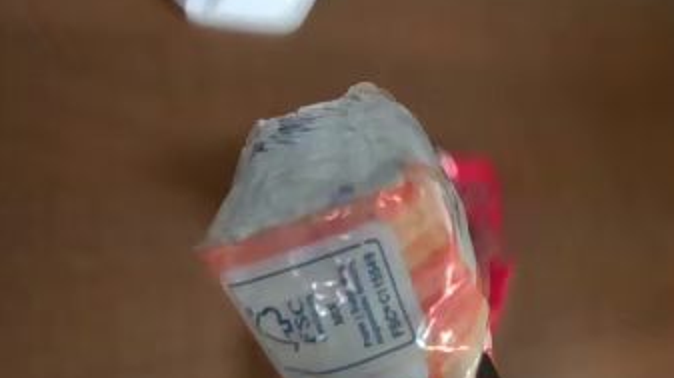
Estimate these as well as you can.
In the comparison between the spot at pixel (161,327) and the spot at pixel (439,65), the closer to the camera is the spot at pixel (161,327).
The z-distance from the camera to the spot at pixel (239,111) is 48 cm.
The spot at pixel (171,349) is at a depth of 43 cm.
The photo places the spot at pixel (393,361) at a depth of 7 cm.
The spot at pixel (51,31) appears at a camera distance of 45 cm.
